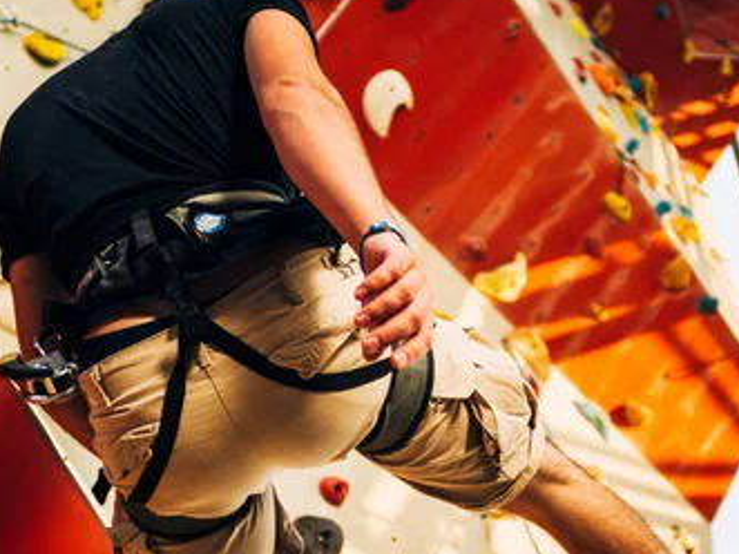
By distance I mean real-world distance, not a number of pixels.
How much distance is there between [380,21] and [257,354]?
79.4 inches

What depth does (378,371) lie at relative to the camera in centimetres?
113

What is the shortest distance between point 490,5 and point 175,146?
6.91 feet

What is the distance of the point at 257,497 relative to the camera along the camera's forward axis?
4.34 feet

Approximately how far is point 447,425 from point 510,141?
1899 mm

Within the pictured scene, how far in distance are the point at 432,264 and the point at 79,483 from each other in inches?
55.7

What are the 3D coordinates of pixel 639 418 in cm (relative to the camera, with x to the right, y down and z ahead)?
(91, 48, 290)

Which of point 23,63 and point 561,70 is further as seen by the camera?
point 561,70

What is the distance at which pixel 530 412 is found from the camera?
1389 millimetres

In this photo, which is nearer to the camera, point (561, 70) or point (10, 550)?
point (10, 550)

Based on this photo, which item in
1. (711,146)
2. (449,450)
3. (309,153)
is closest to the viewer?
(309,153)

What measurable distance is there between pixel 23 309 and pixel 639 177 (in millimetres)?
2445

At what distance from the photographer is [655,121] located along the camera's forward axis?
404cm

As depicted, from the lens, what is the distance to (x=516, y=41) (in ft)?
9.80

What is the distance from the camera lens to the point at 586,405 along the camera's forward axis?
113 inches

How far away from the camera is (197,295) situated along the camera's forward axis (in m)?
1.11

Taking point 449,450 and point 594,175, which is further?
point 594,175

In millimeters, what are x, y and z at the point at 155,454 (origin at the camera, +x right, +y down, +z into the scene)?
(-257, 214, 1069)

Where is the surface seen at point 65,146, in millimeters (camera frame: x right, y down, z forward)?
(-375, -161, 1127)

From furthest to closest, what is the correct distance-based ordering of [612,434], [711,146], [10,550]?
[711,146] → [612,434] → [10,550]

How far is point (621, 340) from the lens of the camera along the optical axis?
9.82ft

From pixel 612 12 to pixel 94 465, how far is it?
345 cm

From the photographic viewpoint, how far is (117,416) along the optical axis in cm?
108
